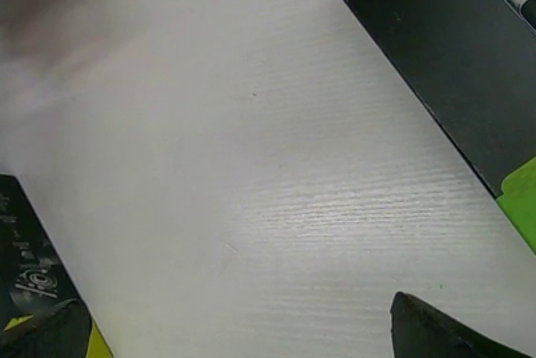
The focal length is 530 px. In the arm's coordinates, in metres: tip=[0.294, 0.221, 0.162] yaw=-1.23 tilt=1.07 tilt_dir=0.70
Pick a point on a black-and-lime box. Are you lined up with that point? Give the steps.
Black-and-lime box: pixel (530, 31)
Going straight down, the gripper lands at: (397, 300)
Gap right in the picture ≈ 0.073 m
Gap up in the picture ≈ 0.094 m
Picture right, in the arm's axes = (cos(yaw), sin(yaw)) = (cos(-1.23), sin(-1.23)) = (0.334, -0.942)
Picture up, in the arm's axes = (-sin(yaw), cos(yaw)) = (0.942, 0.334)
Move = gap right * picture right + gap up * picture up = 0.073 * (0.334, -0.942) + 0.094 * (0.942, 0.334) = (0.113, -0.037) m
Target = tip + move = (0.294, 0.221) + (0.113, -0.037) = (0.407, 0.184) m
Distance to move = sqrt(0.113^2 + (-0.037)^2) = 0.119 m
Lined up (within 0.02 m)? 0.119 >= 0.02, so no
